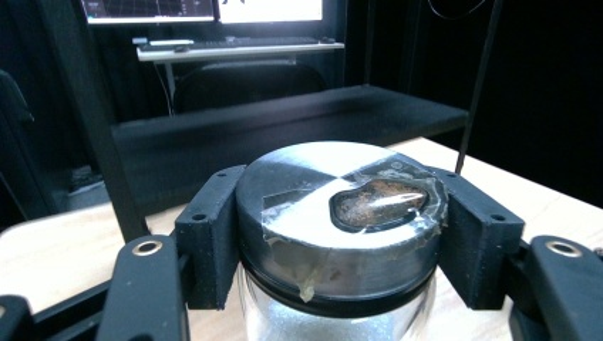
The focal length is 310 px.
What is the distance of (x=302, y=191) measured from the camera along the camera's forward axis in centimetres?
8.1

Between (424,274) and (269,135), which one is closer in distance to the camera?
(424,274)

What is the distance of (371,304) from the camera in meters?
0.069

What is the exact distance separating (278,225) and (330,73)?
2.038 meters

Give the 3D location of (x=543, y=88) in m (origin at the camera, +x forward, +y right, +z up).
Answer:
(1.005, 0.795, 0.271)

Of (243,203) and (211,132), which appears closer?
(243,203)

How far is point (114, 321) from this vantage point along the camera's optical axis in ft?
0.157

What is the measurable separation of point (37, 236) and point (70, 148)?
194.5 centimetres

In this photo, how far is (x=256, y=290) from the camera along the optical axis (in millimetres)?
77

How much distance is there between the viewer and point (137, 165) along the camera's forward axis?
0.241 metres

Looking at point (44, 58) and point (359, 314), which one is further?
point (44, 58)

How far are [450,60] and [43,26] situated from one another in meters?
2.162

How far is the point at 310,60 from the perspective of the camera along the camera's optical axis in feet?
6.318

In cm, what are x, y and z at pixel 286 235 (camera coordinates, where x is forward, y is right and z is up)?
(6.6, -0.3, -1.4)

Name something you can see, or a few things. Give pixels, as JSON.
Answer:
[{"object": "glass jar", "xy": [340, 213]}]

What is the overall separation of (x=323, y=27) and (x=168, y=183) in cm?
225.9

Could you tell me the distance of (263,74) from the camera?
0.732m

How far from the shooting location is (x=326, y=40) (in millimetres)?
1584
